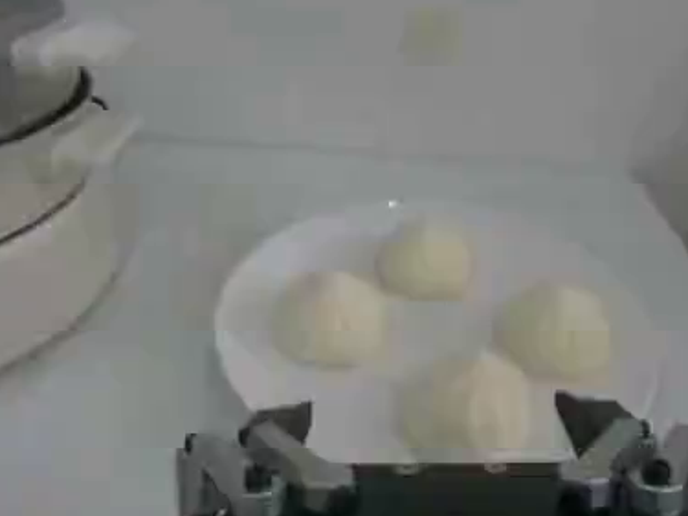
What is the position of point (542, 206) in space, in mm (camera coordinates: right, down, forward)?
(205, -53, 602)

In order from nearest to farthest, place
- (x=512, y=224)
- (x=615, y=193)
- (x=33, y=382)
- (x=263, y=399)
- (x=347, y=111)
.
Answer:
(x=263, y=399) < (x=33, y=382) < (x=512, y=224) < (x=615, y=193) < (x=347, y=111)

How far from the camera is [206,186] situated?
634 millimetres

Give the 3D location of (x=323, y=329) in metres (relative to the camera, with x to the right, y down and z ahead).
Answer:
(-0.013, 0.049, 0.413)

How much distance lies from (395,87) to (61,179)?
0.379m

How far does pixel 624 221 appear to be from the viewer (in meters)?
0.577

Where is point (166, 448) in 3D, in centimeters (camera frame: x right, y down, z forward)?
(-10.4, 11.3, 36.4)

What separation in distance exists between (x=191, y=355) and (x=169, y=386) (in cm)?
3.1

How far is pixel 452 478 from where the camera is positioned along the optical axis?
0.419 feet

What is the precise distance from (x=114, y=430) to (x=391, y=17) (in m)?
0.470

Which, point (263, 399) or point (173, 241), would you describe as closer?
point (263, 399)

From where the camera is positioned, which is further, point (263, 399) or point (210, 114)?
point (210, 114)

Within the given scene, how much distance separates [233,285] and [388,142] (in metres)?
0.322

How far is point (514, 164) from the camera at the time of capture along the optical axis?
685mm

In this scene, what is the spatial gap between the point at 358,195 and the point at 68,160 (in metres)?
0.299

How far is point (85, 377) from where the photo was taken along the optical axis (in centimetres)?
41.2

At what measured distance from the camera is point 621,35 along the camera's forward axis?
598 millimetres

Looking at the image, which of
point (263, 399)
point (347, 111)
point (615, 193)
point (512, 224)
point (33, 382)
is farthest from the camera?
point (347, 111)

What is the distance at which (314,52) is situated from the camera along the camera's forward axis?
65.1cm

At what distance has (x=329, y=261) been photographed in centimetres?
50.3

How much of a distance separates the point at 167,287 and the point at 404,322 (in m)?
0.192

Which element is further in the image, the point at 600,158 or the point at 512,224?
the point at 600,158

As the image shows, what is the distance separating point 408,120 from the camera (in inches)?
26.76
